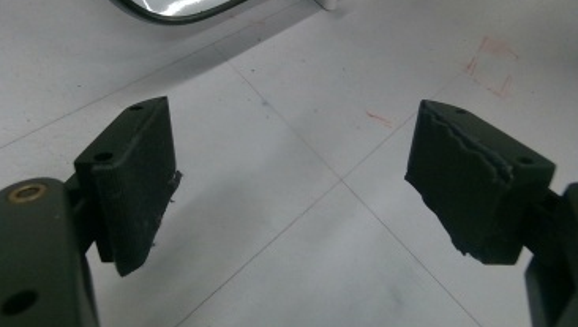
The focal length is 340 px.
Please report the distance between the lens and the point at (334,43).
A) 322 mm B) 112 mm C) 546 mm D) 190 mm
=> D
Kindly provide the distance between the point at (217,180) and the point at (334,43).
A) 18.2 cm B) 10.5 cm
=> B
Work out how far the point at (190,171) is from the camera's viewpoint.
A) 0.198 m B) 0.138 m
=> B
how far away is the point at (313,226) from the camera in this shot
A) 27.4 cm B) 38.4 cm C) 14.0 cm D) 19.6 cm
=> C
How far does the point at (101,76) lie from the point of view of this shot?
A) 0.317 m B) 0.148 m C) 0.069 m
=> B
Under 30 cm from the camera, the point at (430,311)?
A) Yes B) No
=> A
